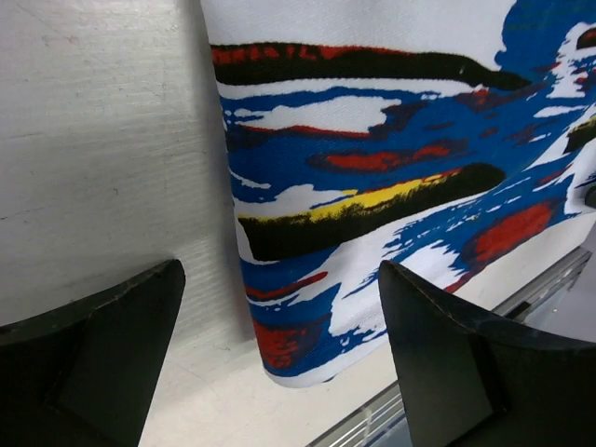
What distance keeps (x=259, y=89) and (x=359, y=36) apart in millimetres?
37

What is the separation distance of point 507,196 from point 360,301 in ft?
0.381

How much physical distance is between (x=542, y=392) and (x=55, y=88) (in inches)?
5.01

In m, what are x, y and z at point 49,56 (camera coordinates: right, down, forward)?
(-0.063, -0.045, 0.095)

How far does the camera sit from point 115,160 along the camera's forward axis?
11.6cm

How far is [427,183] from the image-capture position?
0.168m

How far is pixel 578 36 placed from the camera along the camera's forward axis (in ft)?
0.580

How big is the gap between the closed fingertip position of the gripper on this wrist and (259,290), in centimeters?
1.3

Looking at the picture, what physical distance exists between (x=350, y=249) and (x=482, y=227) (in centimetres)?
11.0

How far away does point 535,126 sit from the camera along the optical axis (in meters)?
0.196

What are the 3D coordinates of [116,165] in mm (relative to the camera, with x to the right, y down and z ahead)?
(-56, -20, 117)

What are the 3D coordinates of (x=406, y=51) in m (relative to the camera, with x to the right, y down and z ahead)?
(0.040, -0.061, 0.126)

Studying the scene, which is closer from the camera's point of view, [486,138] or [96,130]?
[96,130]

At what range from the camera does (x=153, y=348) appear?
0.123m

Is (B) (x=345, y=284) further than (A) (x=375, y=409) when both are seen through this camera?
No

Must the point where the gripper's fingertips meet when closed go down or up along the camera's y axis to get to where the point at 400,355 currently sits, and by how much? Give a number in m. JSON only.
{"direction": "down", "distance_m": 0.025}

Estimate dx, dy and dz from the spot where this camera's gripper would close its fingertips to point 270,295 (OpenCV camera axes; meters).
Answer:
(-0.003, 0.012, 0.006)

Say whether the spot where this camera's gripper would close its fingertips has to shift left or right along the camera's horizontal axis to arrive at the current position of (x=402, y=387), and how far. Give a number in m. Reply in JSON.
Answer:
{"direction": "right", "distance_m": 0.041}

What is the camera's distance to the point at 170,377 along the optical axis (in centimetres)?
18.0

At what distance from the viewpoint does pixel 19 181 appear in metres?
0.104

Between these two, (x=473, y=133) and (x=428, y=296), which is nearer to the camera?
(x=428, y=296)

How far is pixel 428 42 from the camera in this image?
129 mm

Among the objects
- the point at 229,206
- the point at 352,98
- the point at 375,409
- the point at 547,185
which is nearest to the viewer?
the point at 352,98

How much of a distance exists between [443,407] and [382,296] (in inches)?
2.35

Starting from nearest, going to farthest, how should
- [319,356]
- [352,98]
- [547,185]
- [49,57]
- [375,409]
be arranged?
[49,57], [352,98], [319,356], [547,185], [375,409]

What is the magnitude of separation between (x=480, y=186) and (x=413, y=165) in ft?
0.204

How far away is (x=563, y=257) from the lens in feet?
1.847
